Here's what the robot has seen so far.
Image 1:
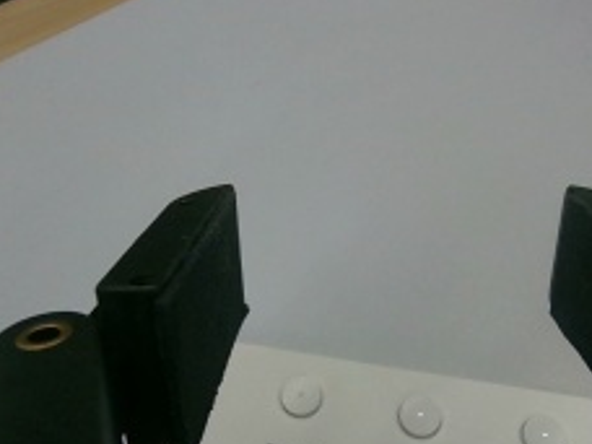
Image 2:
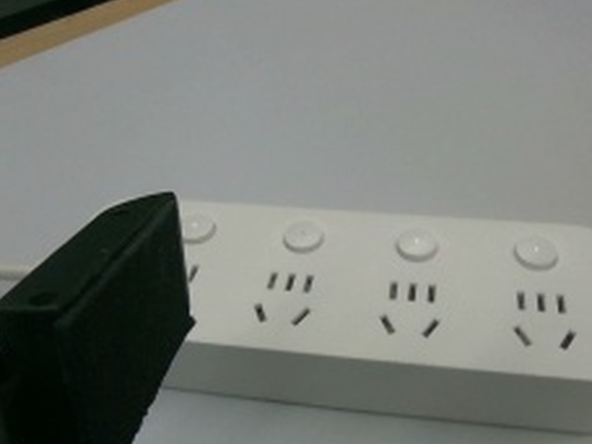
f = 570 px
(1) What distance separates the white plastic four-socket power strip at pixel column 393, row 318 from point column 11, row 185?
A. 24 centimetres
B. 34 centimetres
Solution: A
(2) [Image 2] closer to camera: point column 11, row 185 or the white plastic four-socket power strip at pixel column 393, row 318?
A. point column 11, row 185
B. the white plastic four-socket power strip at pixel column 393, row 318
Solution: B
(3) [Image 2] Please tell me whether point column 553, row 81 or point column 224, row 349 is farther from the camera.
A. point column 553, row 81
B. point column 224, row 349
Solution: A
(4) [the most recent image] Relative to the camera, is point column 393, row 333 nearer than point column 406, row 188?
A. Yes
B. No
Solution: A
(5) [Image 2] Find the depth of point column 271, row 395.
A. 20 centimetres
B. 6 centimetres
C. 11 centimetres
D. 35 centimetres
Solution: A
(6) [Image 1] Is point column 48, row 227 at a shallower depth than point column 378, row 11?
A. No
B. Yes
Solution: B
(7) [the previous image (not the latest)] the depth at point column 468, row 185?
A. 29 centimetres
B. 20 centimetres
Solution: A
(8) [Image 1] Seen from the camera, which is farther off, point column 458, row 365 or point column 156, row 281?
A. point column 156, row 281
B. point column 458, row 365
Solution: B
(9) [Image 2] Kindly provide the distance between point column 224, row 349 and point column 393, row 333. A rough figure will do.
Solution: 6 centimetres
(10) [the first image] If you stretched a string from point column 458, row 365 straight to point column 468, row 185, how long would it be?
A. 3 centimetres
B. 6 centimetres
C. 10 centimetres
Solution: C
